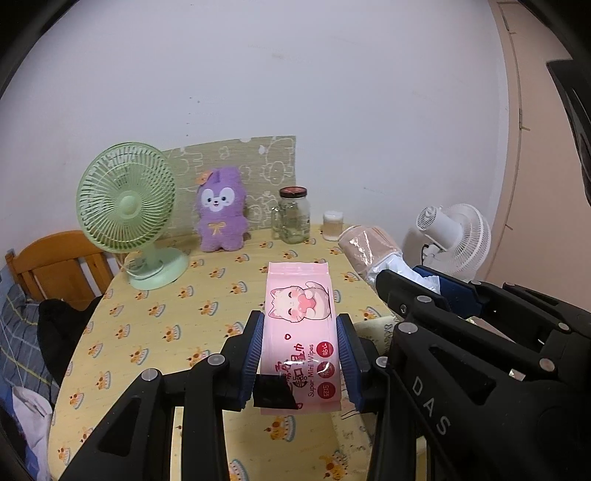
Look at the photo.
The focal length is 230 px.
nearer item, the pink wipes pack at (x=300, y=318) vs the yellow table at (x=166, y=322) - The pink wipes pack
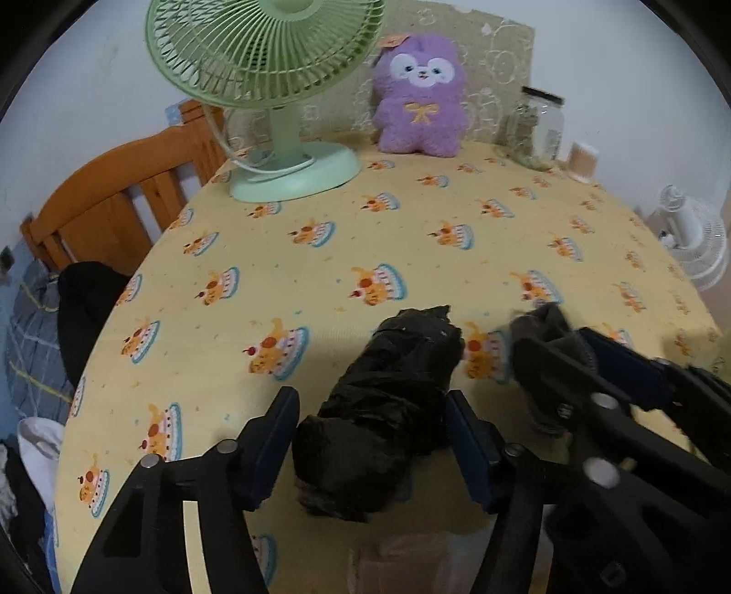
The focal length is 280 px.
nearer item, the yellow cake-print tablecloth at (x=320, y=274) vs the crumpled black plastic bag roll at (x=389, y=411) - The crumpled black plastic bag roll
